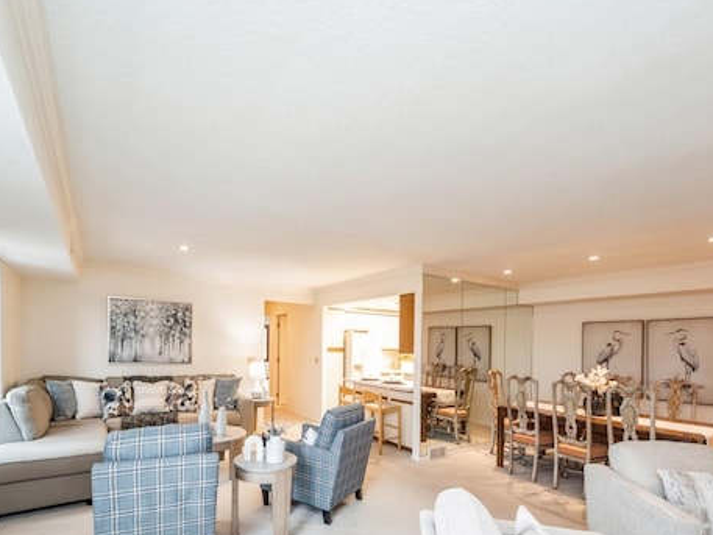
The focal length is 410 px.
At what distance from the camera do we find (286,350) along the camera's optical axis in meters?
8.13

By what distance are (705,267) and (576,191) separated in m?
3.16

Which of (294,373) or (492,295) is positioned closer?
(492,295)

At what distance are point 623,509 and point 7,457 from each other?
13.9 feet

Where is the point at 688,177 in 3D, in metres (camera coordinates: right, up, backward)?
(1.89, 0.50, -2.62)

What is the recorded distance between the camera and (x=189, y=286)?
5999 millimetres

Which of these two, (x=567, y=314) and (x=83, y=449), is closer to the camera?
(x=83, y=449)

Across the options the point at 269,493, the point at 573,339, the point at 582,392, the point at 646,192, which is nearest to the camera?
the point at 646,192

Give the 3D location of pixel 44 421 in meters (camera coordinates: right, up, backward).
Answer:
(-2.97, -1.47, -3.51)

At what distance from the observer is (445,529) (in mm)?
1398

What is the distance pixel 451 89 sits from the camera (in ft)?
5.65

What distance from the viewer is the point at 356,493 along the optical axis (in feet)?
11.9

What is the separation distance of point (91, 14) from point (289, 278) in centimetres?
502

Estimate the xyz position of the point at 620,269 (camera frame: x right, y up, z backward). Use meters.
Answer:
(3.19, -0.06, -5.39)

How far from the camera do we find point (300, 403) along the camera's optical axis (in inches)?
290

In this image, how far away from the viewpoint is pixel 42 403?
3.67 metres

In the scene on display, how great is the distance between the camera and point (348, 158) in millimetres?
2291

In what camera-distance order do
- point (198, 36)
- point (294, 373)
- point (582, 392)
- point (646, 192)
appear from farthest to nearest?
point (294, 373), point (582, 392), point (646, 192), point (198, 36)

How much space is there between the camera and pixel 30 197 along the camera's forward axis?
2089mm

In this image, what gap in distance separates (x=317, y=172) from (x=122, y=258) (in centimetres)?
362

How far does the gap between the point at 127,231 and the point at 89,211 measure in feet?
1.88

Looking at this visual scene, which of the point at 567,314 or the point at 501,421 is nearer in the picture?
the point at 501,421

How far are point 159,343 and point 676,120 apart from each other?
5.75 m
